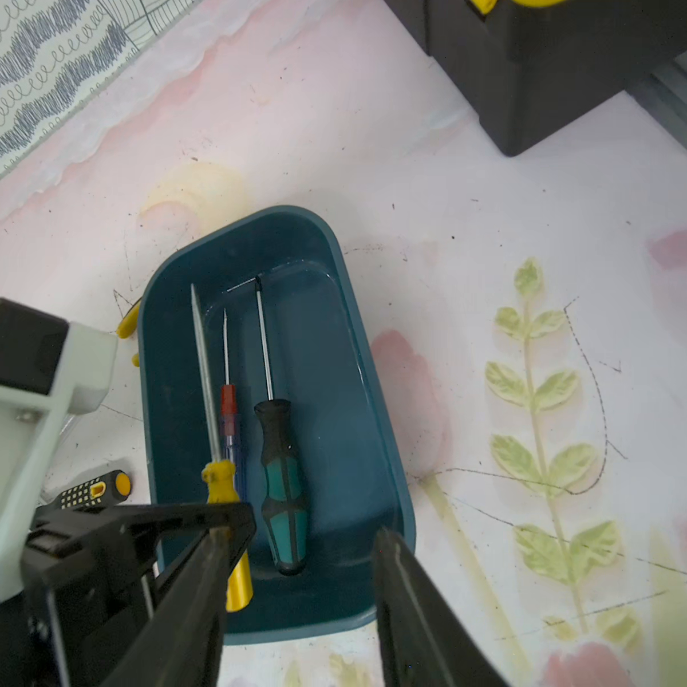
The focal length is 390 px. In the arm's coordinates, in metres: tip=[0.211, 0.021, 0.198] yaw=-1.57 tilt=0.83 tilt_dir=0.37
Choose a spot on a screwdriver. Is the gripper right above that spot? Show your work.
Screwdriver: at (284, 509)
Where the gripper would land: (395, 499)
Offset right in the picture: about -0.069 m
Offset up in the picture: about -0.007 m
Picture right, in the arm's axes = (cos(yaw), sin(yaw)) = (cos(-1.57), sin(-1.57)) = (0.001, -1.000)
Picture up, in the arm's axes = (-sin(yaw), cos(yaw)) = (1.000, 0.001)
Move = offset right * picture right + offset up * picture up = -0.069 * (0.001, -1.000) + (-0.007) * (1.000, 0.001) = (-0.007, 0.069) m
Target = tip + move = (0.211, 0.021) + (-0.007, 0.069) = (0.204, 0.090) m
Length of the move = sqrt((-0.007)^2 + 0.069^2) = 0.069 m
Lined up (within 0.02 m)? 0.069 >= 0.02, so no
